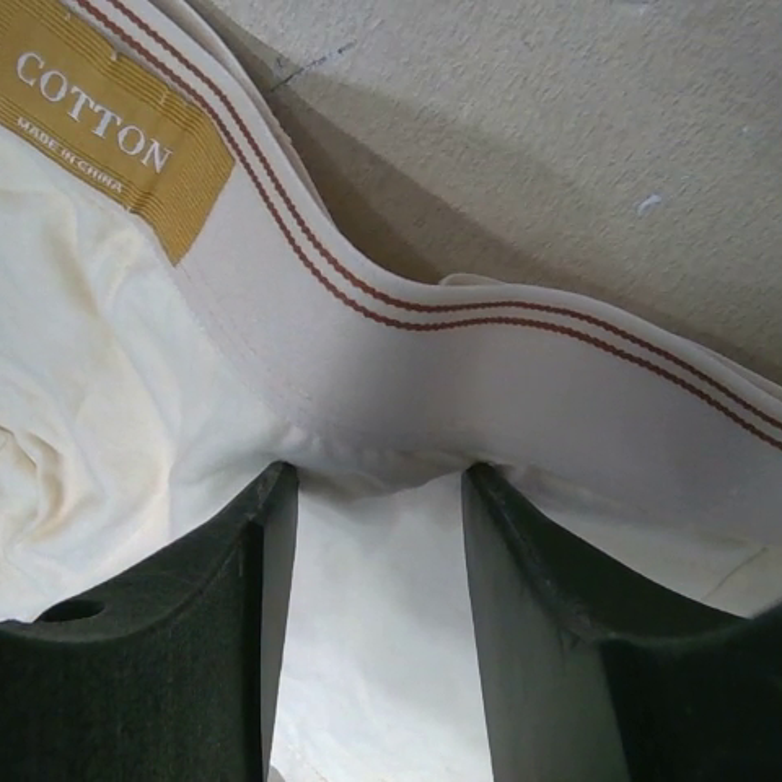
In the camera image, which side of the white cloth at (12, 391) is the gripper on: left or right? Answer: right
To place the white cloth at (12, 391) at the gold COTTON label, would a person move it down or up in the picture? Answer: up
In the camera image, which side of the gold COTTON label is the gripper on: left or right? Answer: right
